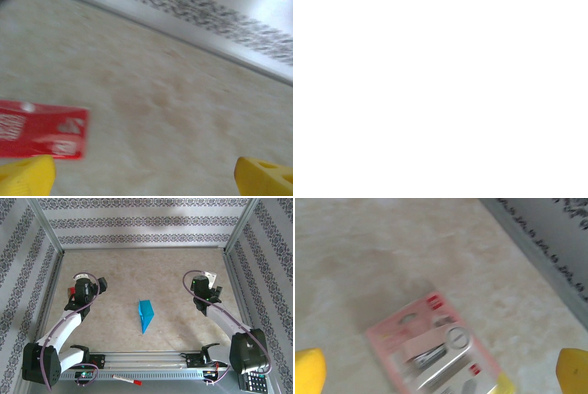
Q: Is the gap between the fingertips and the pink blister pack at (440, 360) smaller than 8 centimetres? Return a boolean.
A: false
